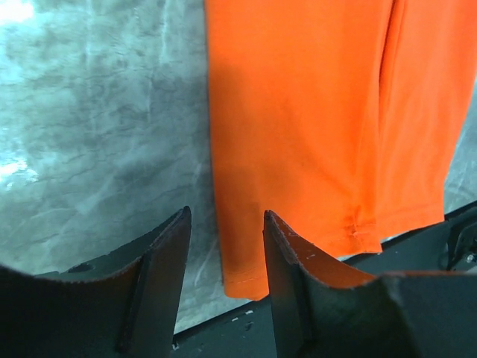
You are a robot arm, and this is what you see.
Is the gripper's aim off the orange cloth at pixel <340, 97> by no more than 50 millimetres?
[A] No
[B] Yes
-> A
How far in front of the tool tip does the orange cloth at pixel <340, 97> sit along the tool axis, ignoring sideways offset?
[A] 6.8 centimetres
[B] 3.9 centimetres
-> A
